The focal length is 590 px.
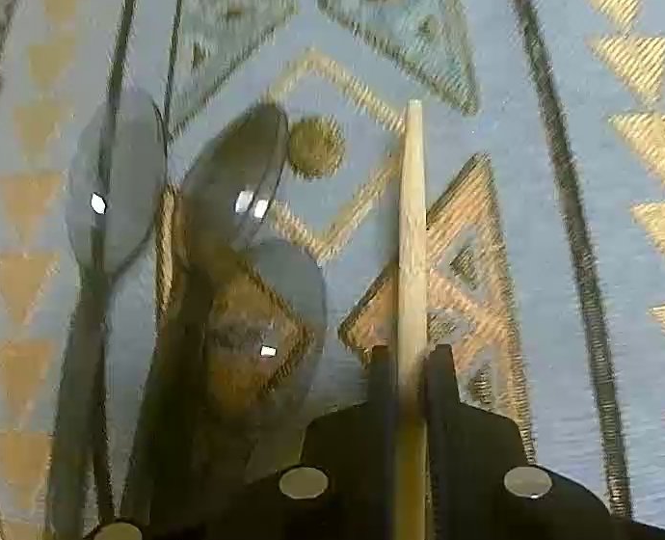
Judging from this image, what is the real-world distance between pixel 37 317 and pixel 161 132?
0.223 feet

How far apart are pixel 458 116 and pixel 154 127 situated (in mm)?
91

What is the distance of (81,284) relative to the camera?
164 millimetres

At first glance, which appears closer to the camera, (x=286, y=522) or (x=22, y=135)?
(x=286, y=522)

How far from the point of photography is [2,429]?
0.158m

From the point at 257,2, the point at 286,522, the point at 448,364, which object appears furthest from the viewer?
the point at 257,2

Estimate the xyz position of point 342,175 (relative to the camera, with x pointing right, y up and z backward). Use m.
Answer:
(0.003, 0.025, -0.158)

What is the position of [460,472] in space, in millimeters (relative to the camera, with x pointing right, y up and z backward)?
(19, -31, -85)

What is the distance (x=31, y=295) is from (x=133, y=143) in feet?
0.187

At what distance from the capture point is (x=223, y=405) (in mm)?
148

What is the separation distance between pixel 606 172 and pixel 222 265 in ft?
0.344

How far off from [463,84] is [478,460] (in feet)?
0.360

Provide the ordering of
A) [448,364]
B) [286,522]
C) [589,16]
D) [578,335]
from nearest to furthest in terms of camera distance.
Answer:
[286,522] < [448,364] < [578,335] < [589,16]

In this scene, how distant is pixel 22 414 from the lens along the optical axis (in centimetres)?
15.8

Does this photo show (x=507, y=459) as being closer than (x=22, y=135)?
Yes

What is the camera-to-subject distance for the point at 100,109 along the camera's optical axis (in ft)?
0.591

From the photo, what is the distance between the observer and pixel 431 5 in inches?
6.56

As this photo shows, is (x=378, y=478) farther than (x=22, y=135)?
No

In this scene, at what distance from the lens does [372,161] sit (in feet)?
0.515

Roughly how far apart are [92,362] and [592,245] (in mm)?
139

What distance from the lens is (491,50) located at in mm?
159

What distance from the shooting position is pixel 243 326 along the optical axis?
15.2cm

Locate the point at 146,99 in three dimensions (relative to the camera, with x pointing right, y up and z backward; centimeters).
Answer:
(-6.0, 5.3, -17.7)
